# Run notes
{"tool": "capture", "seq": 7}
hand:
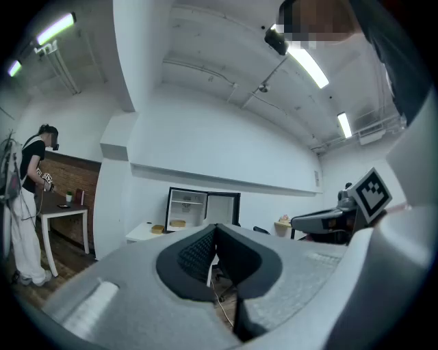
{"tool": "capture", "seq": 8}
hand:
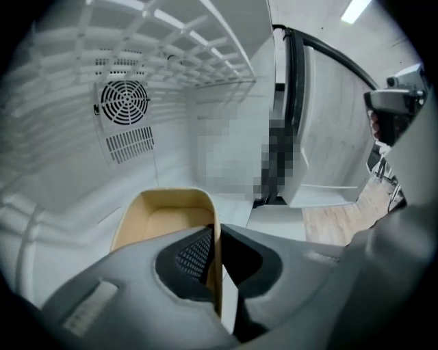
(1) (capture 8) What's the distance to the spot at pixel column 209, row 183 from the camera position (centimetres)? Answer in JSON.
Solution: {"value_cm": 35}
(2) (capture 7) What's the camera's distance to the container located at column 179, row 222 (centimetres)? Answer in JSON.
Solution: {"value_cm": 108}
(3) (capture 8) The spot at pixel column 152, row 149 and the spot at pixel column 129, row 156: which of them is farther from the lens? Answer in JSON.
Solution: {"value": "spot at pixel column 152, row 149"}
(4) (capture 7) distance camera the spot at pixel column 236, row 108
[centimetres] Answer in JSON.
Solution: {"value_cm": 198}
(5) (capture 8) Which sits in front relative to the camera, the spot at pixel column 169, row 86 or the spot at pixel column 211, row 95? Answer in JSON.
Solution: {"value": "spot at pixel column 169, row 86"}
